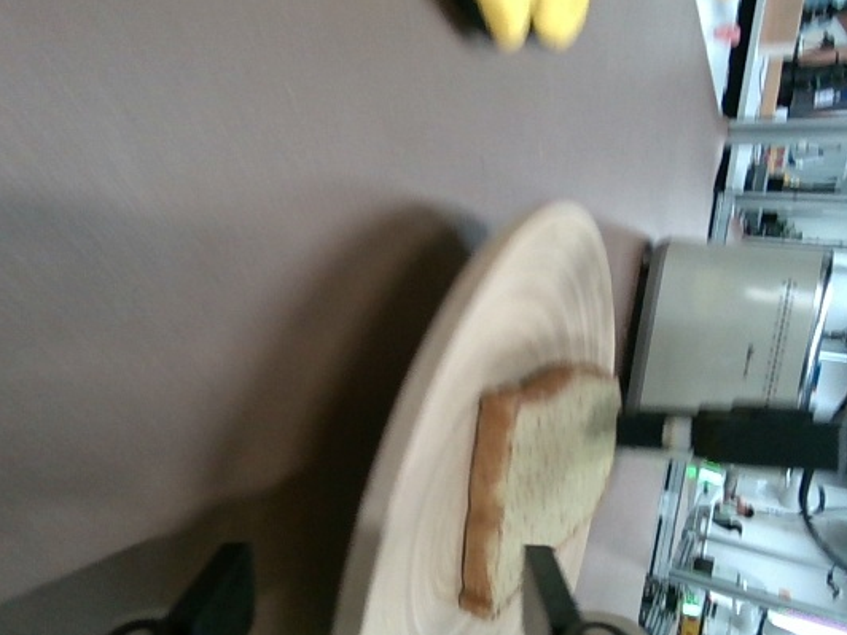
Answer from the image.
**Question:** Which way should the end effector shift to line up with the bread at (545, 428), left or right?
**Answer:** right

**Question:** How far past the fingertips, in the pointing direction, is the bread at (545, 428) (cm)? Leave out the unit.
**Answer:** 12.2

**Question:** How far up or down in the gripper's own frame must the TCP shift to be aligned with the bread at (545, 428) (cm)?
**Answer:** 2.0 up

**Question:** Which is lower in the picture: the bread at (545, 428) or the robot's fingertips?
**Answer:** the robot's fingertips

